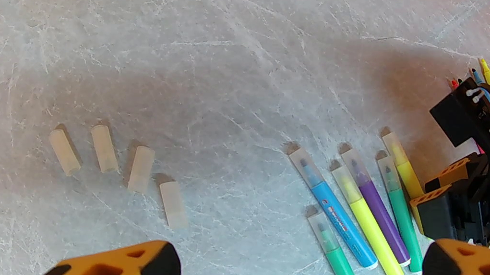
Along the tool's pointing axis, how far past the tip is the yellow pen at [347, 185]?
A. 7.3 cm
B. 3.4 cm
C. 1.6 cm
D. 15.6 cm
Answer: D
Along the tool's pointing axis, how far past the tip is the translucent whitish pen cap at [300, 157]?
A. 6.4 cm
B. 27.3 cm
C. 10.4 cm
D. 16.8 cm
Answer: D
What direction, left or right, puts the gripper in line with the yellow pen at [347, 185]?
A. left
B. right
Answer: B
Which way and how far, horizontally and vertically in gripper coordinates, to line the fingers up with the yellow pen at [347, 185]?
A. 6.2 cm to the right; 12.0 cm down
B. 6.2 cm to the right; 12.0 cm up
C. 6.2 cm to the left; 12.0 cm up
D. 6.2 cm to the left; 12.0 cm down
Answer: A
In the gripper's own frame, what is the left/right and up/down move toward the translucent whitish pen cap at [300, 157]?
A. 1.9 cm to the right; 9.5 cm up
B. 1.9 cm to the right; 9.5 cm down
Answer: B
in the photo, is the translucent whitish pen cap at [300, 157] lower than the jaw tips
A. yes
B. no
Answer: B
